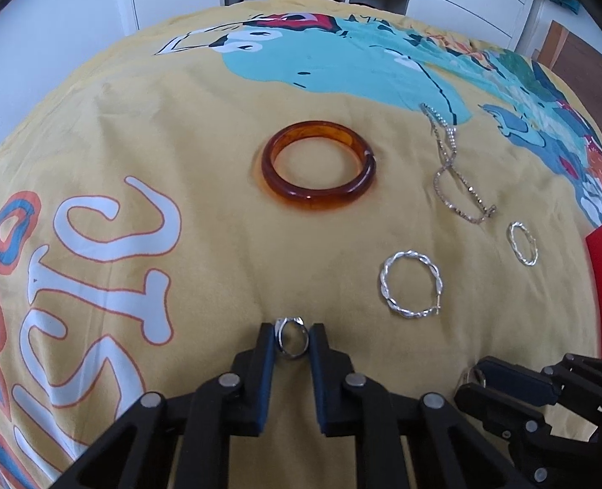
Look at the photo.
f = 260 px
distance camera to the raised setting at x=298, y=320	12 cm
estimated 3D distance, point x=433, y=315 to the raised setting at x=298, y=320	7 cm
depth of point x=371, y=158	16 cm
distance camera to point x=324, y=190	15 cm
